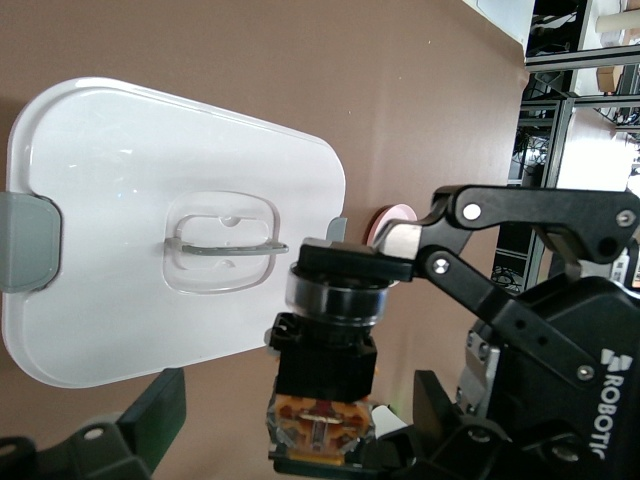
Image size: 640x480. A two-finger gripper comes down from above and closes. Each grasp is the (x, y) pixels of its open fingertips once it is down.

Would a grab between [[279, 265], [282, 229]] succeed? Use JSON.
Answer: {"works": false, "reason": "off_balance"}

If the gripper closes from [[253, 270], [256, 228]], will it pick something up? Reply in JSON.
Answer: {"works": true}

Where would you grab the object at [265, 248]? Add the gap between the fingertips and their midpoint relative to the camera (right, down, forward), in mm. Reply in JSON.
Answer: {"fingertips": [[232, 264], [236, 235]], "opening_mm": 28, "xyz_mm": [-85, 5, 372]}

